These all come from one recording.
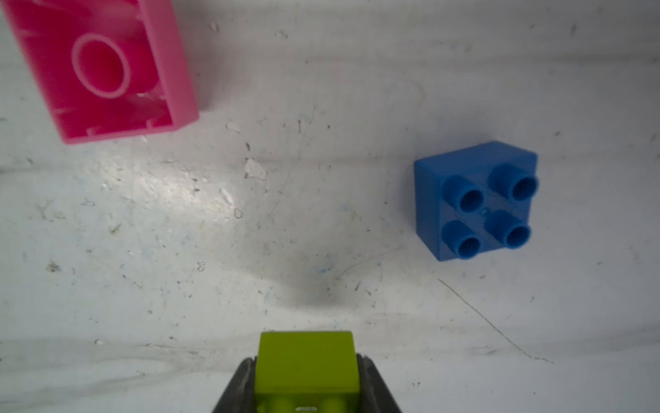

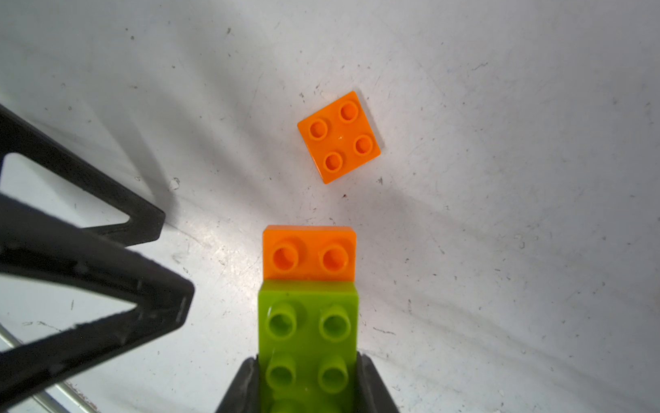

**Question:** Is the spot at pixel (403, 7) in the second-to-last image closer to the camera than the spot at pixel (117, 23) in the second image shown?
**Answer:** yes

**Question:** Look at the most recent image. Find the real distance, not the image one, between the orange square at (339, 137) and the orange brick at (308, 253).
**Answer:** roughly 2.6 inches

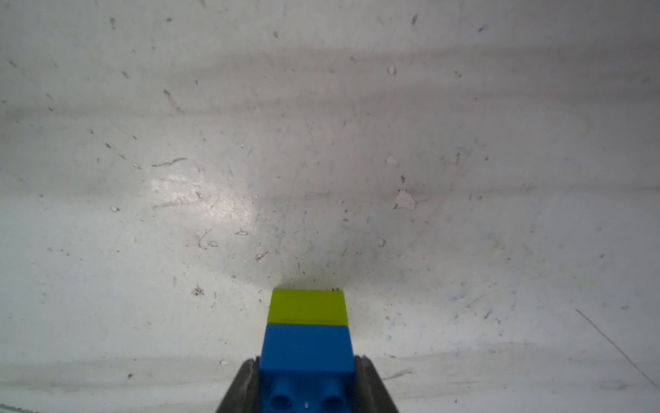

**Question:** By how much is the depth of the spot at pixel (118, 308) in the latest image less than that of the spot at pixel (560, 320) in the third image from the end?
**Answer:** 1.3 inches

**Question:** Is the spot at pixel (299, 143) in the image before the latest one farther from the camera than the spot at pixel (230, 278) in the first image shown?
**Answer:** yes

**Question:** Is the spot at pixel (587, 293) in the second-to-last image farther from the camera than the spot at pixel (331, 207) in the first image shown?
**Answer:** yes

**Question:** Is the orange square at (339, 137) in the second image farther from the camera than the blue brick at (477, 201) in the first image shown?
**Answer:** yes

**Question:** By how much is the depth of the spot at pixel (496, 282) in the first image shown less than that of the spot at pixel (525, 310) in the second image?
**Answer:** 1.2 inches

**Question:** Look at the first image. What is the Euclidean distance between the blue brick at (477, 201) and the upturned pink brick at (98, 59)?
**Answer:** roughly 4.5 inches

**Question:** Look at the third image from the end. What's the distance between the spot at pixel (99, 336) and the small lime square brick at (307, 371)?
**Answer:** roughly 4.3 inches

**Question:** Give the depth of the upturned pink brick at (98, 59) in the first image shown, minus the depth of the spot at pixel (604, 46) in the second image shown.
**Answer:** -3.3 inches

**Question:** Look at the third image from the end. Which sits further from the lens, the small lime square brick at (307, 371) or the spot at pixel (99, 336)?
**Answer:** the spot at pixel (99, 336)

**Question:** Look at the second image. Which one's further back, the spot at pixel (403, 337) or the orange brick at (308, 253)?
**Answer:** the spot at pixel (403, 337)

